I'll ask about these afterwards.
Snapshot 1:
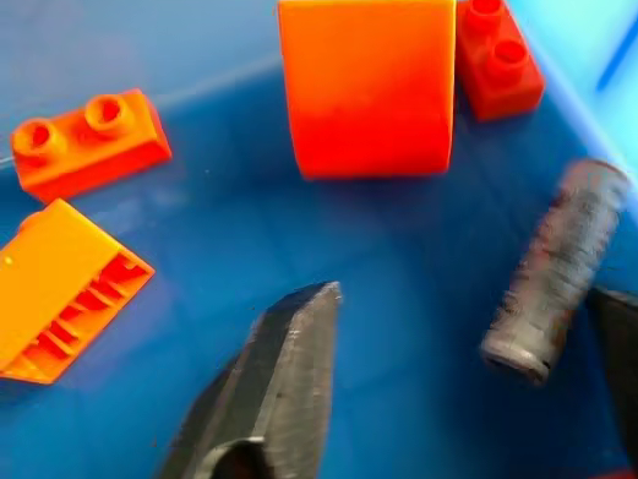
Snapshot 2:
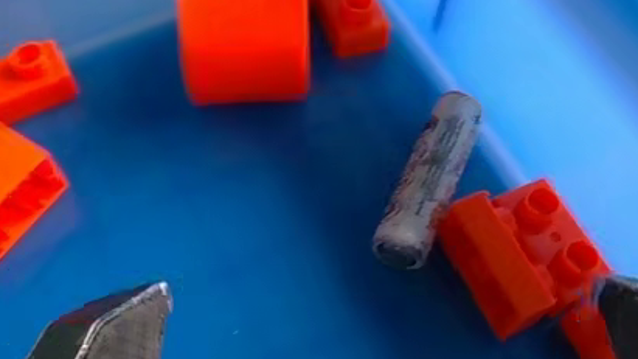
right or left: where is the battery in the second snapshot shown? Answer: right
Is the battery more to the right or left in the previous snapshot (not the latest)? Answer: right
